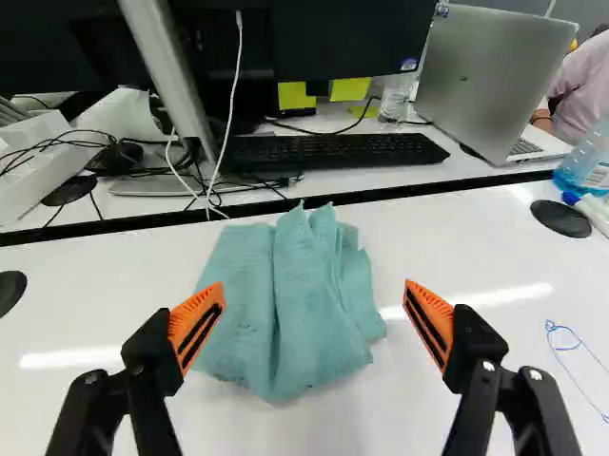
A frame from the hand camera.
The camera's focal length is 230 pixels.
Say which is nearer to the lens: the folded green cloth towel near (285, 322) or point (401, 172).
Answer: The folded green cloth towel near (285, 322)
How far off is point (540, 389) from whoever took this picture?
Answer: 9.1 cm
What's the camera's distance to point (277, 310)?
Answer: 23.0 cm
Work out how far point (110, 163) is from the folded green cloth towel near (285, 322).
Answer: 45.4 cm
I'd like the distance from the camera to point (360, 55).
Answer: 37.2 cm
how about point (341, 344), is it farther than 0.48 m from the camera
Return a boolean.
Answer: False
